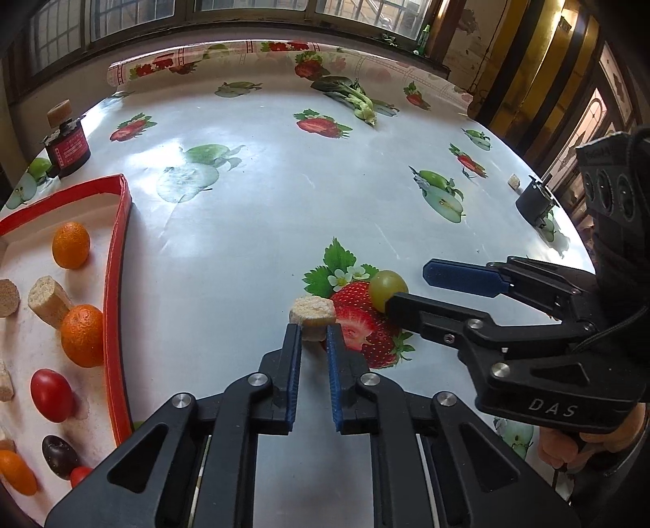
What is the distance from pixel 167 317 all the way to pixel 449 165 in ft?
1.274

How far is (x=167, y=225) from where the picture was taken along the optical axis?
0.549ft

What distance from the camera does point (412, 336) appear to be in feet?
0.507

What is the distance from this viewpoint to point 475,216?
252 millimetres

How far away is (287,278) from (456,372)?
0.449ft

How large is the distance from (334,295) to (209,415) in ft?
0.369

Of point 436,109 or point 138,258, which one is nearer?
point 138,258

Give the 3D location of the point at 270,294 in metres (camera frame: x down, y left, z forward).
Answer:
(0.017, 0.026, 0.154)

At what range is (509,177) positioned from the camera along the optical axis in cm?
36.1

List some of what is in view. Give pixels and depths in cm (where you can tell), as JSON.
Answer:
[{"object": "red tomato", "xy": [51, 395]}, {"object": "dark fruit", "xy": [60, 456]}, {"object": "leafy green vegetable", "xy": [352, 98], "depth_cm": 34.5}, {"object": "green grape", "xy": [387, 289]}, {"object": "beige banana slice", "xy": [312, 312], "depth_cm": 13.0}, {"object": "red-rimmed tray", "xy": [118, 260], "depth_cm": 12.7}]

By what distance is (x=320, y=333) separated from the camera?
130 mm

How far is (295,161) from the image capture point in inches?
9.25

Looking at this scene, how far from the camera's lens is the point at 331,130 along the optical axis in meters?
0.287

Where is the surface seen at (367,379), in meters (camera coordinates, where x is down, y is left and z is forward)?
(0.038, -0.018, 0.076)

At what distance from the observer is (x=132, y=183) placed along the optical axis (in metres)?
0.186

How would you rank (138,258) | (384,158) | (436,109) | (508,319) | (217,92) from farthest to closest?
(436,109) > (217,92) > (384,158) > (508,319) > (138,258)

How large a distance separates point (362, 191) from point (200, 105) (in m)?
0.281
